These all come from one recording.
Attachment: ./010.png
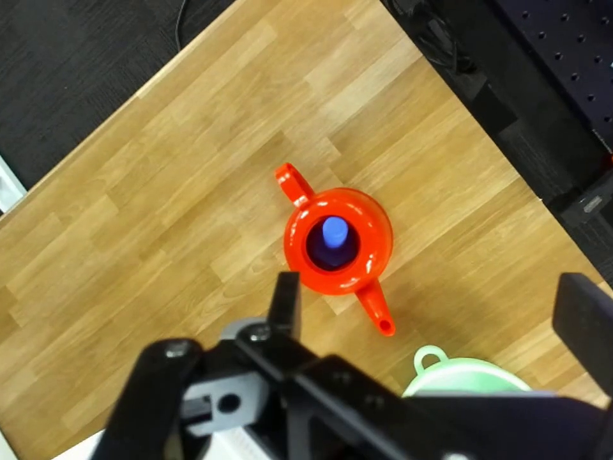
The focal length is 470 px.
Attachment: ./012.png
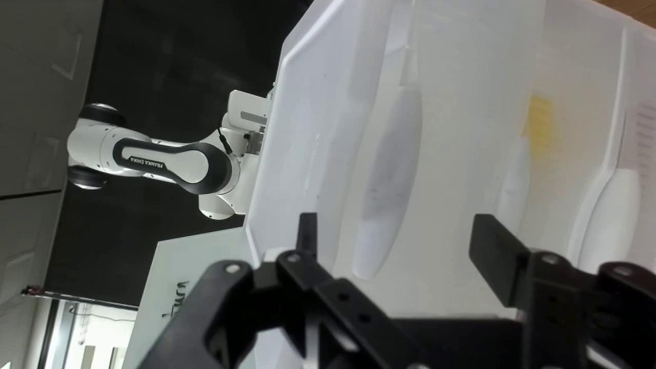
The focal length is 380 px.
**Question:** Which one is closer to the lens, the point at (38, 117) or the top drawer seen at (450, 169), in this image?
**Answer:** the top drawer seen at (450, 169)

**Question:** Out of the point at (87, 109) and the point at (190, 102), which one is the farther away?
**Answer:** the point at (190, 102)

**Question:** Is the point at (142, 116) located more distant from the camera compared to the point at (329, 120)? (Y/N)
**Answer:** Y

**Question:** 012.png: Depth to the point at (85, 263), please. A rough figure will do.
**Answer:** approx. 1834 millimeters

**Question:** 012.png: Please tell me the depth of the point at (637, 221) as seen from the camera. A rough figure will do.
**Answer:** approx. 236 millimeters

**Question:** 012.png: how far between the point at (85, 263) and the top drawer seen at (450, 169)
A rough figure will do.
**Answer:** approx. 2087 millimeters

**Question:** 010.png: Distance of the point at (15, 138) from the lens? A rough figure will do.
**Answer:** approx. 1513 millimeters

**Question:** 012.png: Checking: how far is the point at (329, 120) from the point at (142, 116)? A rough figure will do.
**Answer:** approx. 2039 millimeters

